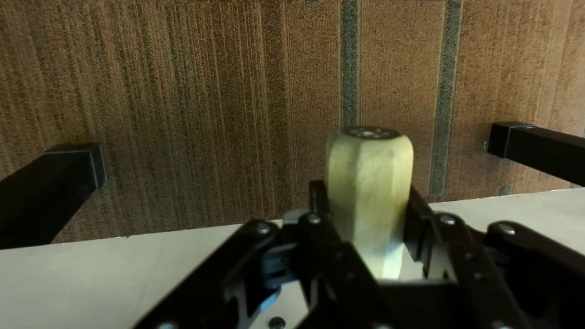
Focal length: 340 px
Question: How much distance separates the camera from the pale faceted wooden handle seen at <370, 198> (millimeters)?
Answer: The camera is 143 millimetres from the pale faceted wooden handle seen at <370, 198>.

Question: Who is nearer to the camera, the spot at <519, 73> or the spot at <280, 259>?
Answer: The spot at <280, 259> is closest.

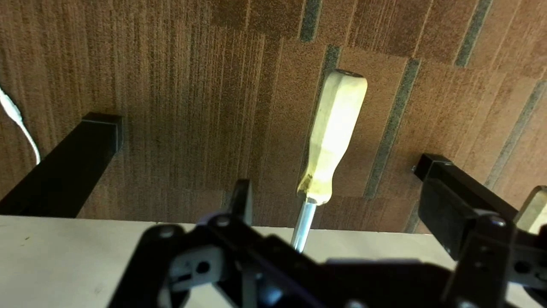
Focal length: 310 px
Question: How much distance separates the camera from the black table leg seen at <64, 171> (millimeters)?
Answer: The camera is 733 millimetres from the black table leg seen at <64, 171>.

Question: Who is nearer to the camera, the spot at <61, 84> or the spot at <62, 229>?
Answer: The spot at <62, 229> is closest.

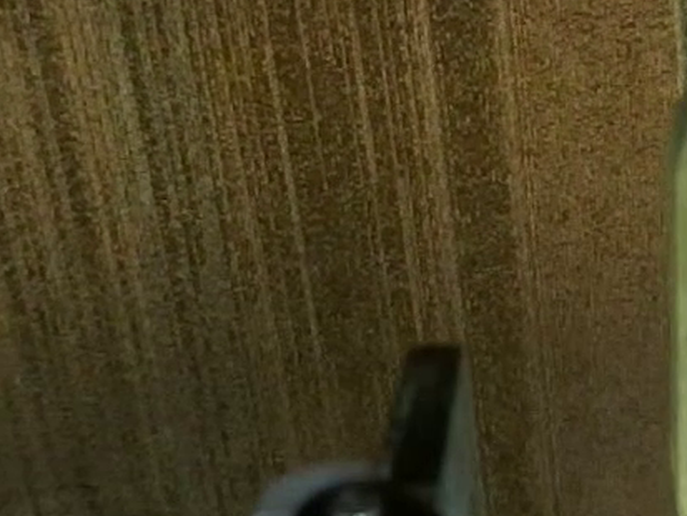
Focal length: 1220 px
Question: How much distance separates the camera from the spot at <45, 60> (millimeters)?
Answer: The camera is 957 millimetres from the spot at <45, 60>.

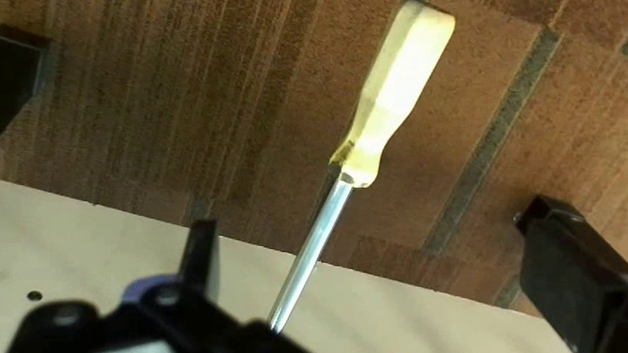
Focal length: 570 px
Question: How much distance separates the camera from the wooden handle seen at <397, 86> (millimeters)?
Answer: The camera is 352 millimetres from the wooden handle seen at <397, 86>.

